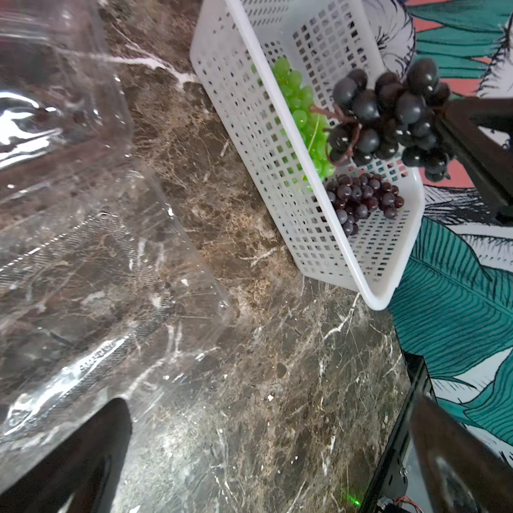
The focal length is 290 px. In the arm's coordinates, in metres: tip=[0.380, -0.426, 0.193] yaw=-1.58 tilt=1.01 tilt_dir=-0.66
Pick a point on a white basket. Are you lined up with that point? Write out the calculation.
White basket: pixel (247, 33)
Going straight down, the gripper lands at: (107, 368)
Offset right in the picture ≈ 0.032 m
Offset up in the picture ≈ 0.224 m
Picture right, in the arm's axes = (cos(yaw), sin(yaw)) = (cos(-1.58), sin(-1.58)) = (-0.009, -1.000)
Picture up, in the arm's axes = (-sin(yaw), cos(yaw)) = (1.000, -0.009)
Move = offset right · picture right + offset up · picture up = 0.032 · (-0.009, -1.000) + 0.224 · (1.000, -0.009) = (0.224, -0.034) m
Target = tip + move = (0.380, -0.426) + (0.224, -0.034) = (0.604, -0.460) m
Length of the move = √(0.224² + (-0.034)²) = 0.227 m
Lined up (within 0.02 m)? 0.227 ≥ 0.02, so no
